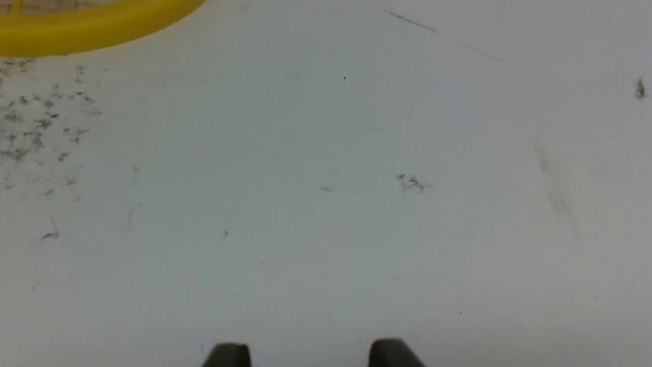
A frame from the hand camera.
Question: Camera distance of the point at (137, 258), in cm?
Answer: I'd say 28.1 cm.

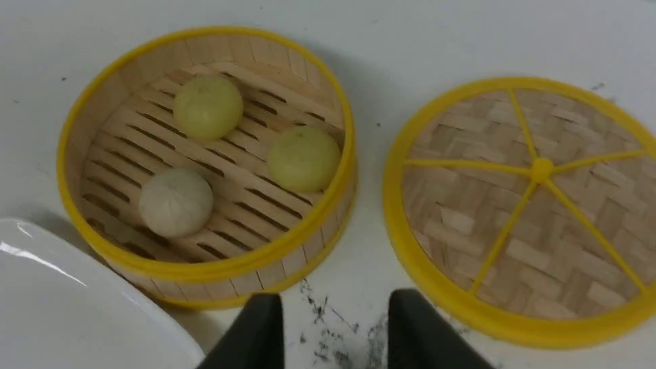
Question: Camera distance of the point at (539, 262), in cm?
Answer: I'd say 42.2 cm.

